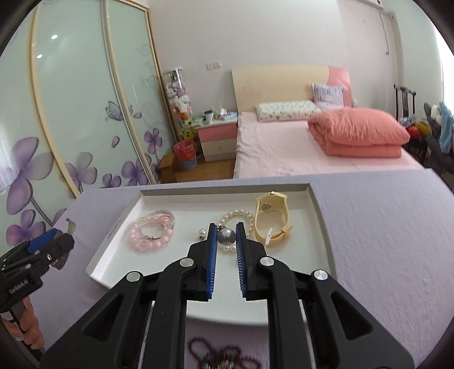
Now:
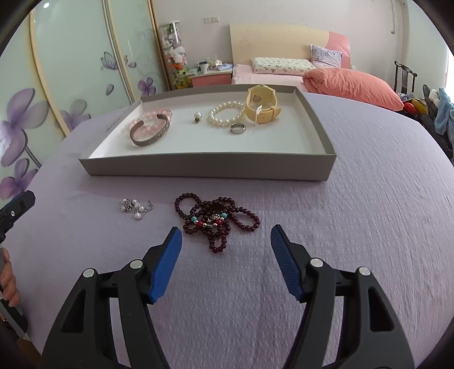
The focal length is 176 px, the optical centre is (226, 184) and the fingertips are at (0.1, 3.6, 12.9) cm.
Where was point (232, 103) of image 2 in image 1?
[239, 212]
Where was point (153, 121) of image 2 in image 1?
[155, 227]
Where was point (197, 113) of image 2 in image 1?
[201, 231]
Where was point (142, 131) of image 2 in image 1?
[144, 245]
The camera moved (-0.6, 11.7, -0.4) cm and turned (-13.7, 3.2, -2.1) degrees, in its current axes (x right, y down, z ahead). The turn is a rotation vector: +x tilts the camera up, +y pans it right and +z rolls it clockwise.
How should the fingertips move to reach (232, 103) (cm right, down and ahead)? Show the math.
Same point in image 1: (239, 212)
Lens distortion: too large to triangulate
Estimated depth ≈ 28.2 cm
Right of the camera ≈ 1.0 cm
Down from the camera ≈ -14.0 cm
From the fingertips = (right, down, depth) - fingertips = (1.0, -14.0, 28.2) - (0.1, 3.6, 12.9) = (0.9, -17.6, 15.3) cm
Is that point where the fingertips would close? no
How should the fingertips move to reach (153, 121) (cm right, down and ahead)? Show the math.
Same point in image 1: (155, 227)
Lens distortion: too large to triangulate
Estimated depth ≈ 27.5 cm
Right of the camera ≈ -12.8 cm
Down from the camera ≈ -11.0 cm
From the fingertips = (right, down, depth) - fingertips = (-12.8, -11.0, 27.5) - (0.1, 3.6, 12.9) = (-12.9, -14.6, 14.6) cm
Is that point where the fingertips would close? no
